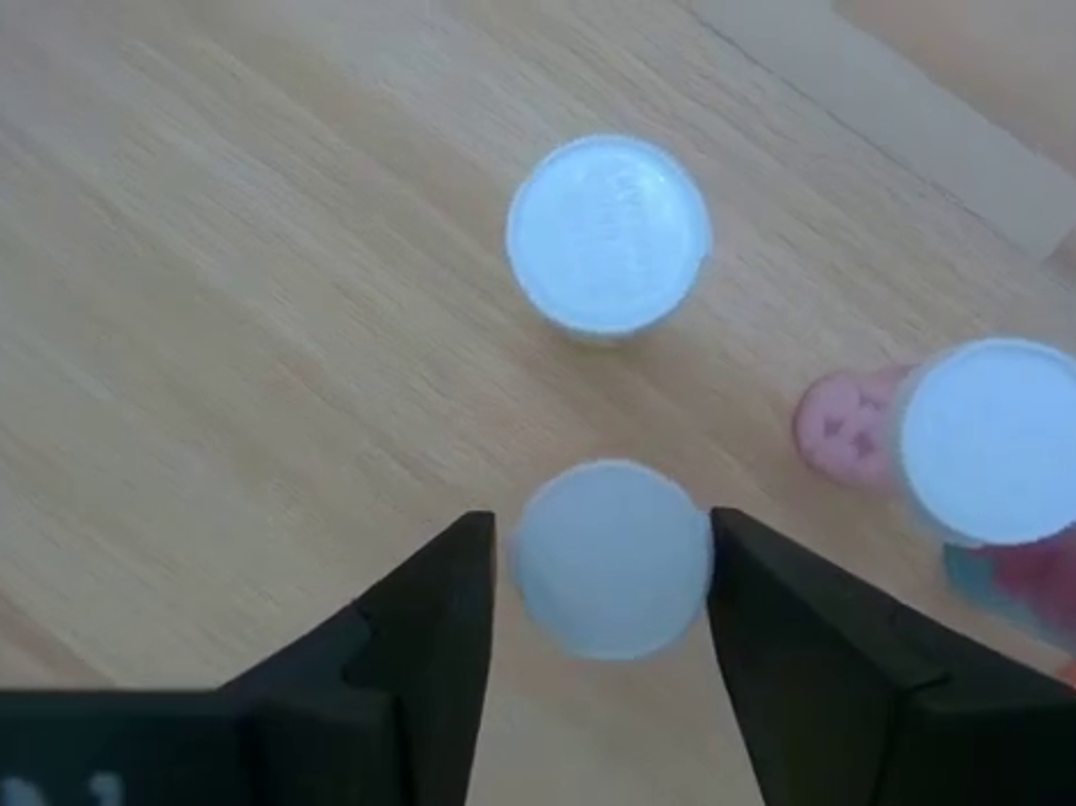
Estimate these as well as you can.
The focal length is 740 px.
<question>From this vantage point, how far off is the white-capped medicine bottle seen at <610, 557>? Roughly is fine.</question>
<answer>4 inches</answer>
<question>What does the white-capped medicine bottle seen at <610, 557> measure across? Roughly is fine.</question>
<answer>1 inch</answer>
